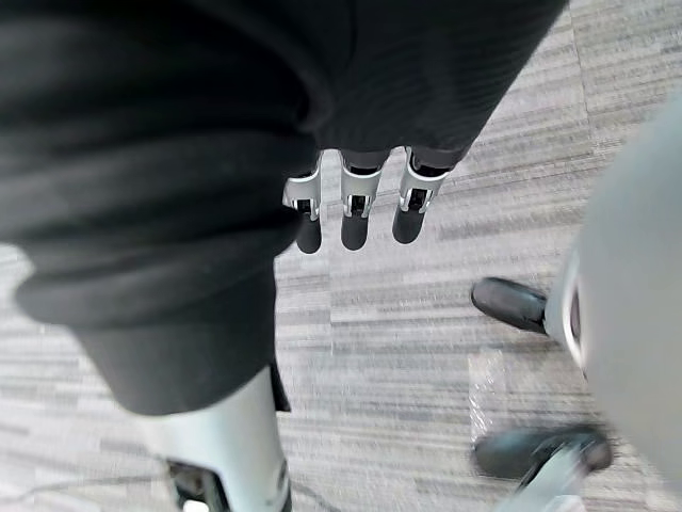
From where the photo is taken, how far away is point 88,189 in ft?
0.142

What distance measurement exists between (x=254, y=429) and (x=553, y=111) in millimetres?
709

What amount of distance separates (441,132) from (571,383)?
1.968 ft

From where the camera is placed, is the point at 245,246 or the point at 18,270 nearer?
the point at 245,246

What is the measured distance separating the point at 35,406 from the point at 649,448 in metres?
1.461

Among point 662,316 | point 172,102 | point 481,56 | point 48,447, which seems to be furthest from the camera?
point 48,447

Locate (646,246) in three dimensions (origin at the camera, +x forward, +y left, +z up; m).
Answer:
(0.136, -0.133, 0.010)

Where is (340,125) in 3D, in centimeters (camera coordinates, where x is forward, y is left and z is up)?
(7.7, -0.2, 3.4)

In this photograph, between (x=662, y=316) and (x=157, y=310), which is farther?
(x=662, y=316)

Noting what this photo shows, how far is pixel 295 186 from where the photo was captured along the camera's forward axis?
0.140 metres

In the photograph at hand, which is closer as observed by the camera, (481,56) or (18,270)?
(481,56)

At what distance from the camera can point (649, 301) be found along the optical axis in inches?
5.48

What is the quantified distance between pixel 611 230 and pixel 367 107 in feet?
0.498

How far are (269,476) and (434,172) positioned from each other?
12.2 cm

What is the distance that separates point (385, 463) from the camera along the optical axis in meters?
0.610

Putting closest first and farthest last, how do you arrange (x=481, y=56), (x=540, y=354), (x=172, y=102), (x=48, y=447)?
(x=172, y=102) < (x=481, y=56) < (x=540, y=354) < (x=48, y=447)

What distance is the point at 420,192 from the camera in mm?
151

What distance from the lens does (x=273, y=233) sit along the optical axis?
0.062 metres

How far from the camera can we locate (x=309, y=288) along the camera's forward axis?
707 millimetres

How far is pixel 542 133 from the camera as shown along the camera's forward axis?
22.22 inches

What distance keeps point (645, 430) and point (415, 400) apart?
47.7 centimetres

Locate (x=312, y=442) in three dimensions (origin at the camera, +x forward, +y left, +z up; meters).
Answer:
(0.666, 0.041, -0.356)

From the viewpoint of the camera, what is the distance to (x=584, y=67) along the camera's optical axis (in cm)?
55.2
